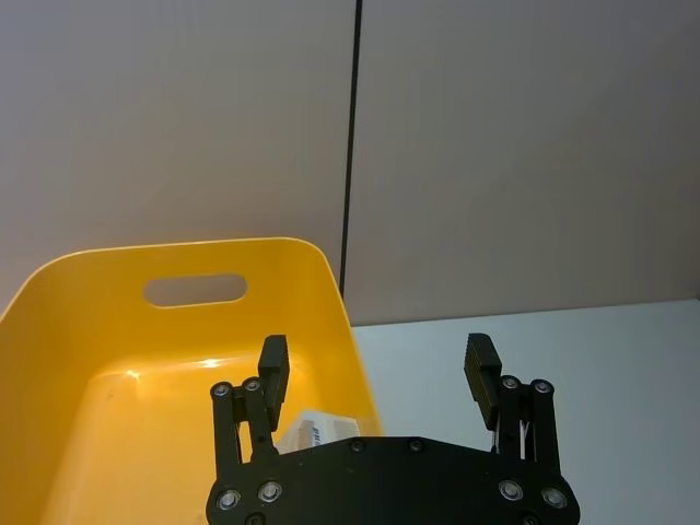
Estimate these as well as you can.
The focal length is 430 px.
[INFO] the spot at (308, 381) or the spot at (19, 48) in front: the spot at (19, 48)
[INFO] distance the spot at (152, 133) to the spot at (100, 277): 0.114 m
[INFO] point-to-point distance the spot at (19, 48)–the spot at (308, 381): 0.300 m
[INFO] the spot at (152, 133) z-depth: 0.286 m
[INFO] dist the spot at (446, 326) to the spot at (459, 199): 0.142 m
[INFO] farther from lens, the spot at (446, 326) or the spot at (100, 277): the spot at (446, 326)
